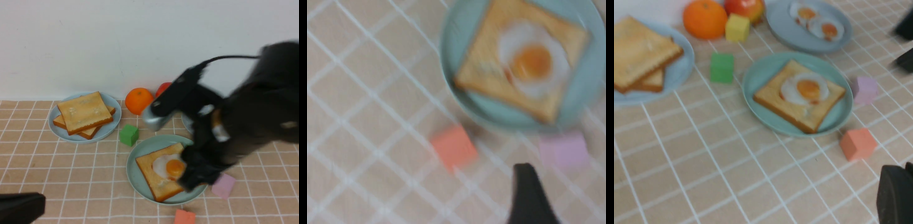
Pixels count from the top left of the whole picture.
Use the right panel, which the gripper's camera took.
Prompt: In the real world, how wide is the yellow cube at (737, 28)?
Response: Best guess: 4.4 cm.

Prompt: What depth does the camera see the yellow cube at (737, 28) at?
Response: It's roughly 51.0 cm from the lens.

Prompt: Estimate the distance between the camera and the grey-blue plate at (783, 29).
Response: I'd estimate 58.7 cm.

